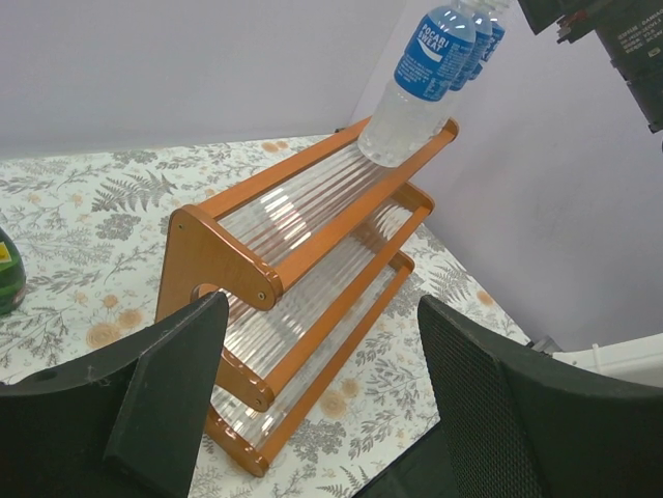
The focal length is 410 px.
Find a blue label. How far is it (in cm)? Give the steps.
Location: (433, 57)
Opposite edges: (406, 46), (454, 76)
Apparent size = sqrt((454 - 406)^2 + (76 - 46)^2) = 57 px
Physical size ≈ 5.9 cm
Depth = focal length * physical size / apparent size = 410 * 5.9 / 57 = 42.4 cm
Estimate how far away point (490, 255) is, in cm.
91.8
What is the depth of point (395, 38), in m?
0.984
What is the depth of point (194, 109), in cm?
82.8
